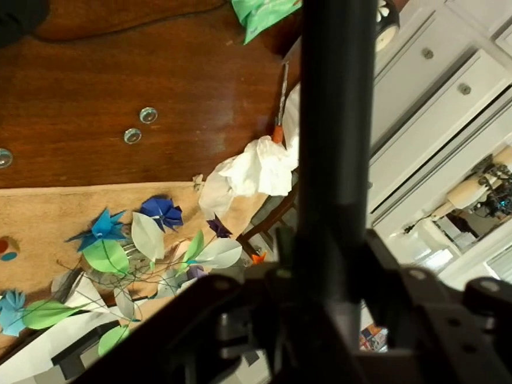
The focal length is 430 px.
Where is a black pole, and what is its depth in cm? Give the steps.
Position in the image: (337, 71)
Edge pixels: (299, 173), (367, 174)
Size in the image = √((367 - 299)² + (174 - 173)²) = 68 px
Physical size ≈ 2.1 cm
Depth = focal length × physical size / size in the image = 430 × 2.1 / 68 = 13.3 cm
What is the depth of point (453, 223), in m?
1.96
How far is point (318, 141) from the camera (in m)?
0.13
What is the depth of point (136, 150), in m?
0.48
